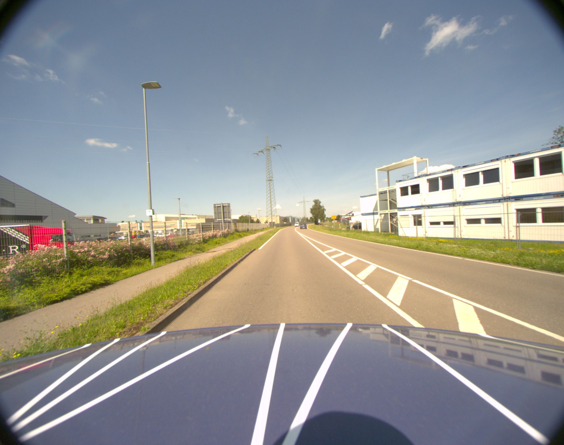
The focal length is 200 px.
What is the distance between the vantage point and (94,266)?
687 centimetres

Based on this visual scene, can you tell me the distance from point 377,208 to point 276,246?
65.5 feet

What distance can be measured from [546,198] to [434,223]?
657cm

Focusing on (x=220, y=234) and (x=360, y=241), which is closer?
(x=360, y=241)

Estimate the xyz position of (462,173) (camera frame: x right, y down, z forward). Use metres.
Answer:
(13.49, -3.89, 14.93)

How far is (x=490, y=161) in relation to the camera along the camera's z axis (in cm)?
1352

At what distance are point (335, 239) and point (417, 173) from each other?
39.6ft

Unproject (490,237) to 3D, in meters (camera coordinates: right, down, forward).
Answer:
(14.43, 0.90, 13.75)

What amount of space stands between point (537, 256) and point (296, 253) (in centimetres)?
891

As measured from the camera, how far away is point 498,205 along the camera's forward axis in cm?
1331

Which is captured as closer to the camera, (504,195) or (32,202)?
(504,195)

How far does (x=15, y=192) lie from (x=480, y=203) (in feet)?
295

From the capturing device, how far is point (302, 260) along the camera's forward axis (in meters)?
8.79

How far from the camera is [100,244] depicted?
24.9 feet

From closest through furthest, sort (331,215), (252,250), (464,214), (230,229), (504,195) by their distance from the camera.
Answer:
(252,250), (504,195), (464,214), (230,229), (331,215)

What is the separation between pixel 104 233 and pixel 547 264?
14.5 metres

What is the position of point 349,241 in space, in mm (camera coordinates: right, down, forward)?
(5442, 1369, 16348)

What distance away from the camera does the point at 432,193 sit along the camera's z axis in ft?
55.1

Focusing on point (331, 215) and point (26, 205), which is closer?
point (331, 215)

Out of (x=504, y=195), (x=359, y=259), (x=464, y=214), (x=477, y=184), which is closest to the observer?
(x=359, y=259)

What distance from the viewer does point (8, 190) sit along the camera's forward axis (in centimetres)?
4912

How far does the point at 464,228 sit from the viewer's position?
591 inches

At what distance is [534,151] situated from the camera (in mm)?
11822
